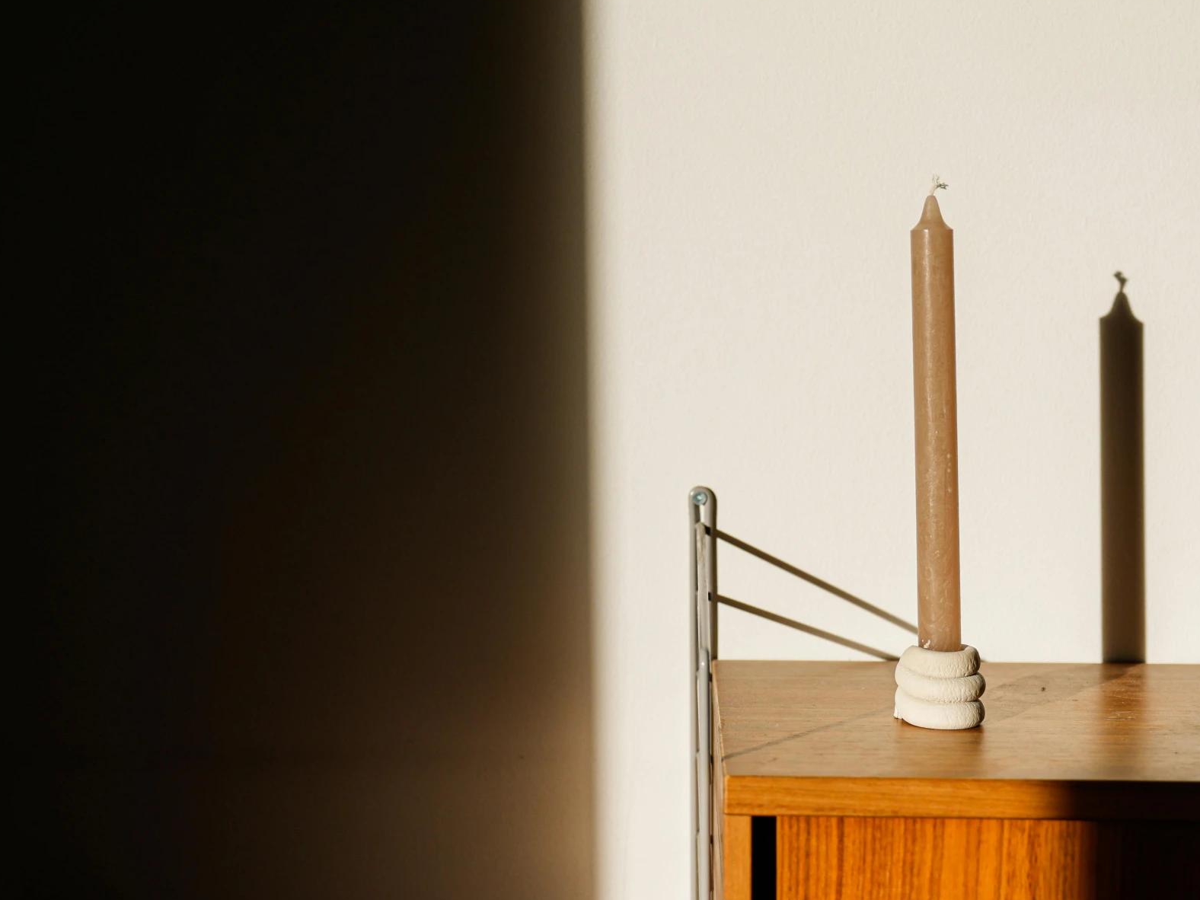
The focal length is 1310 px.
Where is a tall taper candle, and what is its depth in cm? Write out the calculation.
Pixel: (934, 431)
Opposite edges: (934, 184), (942, 649)
Size in the image = sqrt((942 - 934)^2 + (649 - 184)^2) = 465 px
Actual size ≈ 21.7 cm
Depth = focal length * actual size / size in the image = 1310 * 21.7 / 465 = 61.1 cm
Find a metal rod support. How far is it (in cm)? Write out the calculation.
Pixel: (816, 581)
Opposite edges: (714, 531), (918, 631)
Size in the image = sqrt((918 - 714)^2 + (631 - 531)^2) = 227 px
Actual size ≈ 13.8 cm
Depth = focal length * actual size / size in the image = 1310 * 13.8 / 227 = 79.6 cm
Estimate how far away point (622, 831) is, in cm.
81.1
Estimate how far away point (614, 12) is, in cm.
80.4
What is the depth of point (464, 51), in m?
0.809
